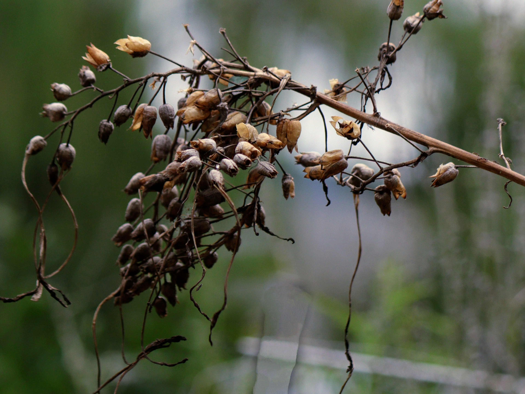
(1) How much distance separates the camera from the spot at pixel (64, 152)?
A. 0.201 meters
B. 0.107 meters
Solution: A. 0.201 meters
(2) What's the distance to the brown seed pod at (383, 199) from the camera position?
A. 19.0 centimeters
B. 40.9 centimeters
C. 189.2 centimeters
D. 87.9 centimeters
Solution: A. 19.0 centimeters
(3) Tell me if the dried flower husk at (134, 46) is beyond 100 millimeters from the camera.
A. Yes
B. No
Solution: A. Yes
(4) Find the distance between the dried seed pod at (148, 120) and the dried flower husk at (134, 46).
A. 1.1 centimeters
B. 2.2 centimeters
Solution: B. 2.2 centimeters
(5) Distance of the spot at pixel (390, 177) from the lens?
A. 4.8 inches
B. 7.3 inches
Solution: B. 7.3 inches
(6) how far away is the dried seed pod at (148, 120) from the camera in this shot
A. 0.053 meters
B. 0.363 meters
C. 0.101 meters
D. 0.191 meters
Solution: D. 0.191 meters
